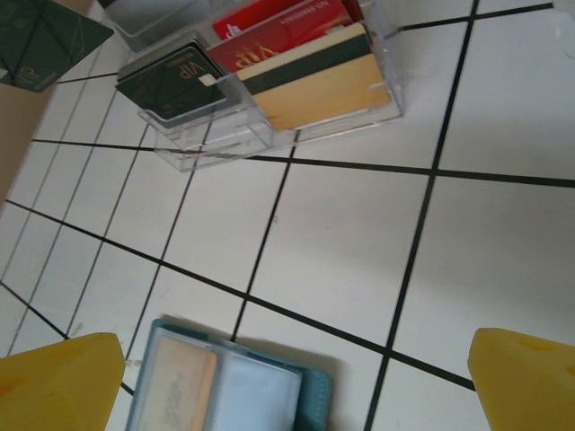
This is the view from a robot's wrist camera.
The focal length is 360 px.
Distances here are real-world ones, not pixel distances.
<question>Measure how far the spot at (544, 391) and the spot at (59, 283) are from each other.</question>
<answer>42.9 cm</answer>
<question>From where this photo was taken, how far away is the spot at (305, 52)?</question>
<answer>20.5 cm</answer>
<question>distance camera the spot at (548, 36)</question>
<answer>18.4 cm</answer>
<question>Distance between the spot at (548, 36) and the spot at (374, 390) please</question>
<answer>20.5 cm</answer>
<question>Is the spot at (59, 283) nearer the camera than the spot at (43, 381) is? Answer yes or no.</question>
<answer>No</answer>
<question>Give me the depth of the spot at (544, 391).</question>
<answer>6.7 cm</answer>
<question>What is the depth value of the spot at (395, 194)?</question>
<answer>20.4 cm</answer>
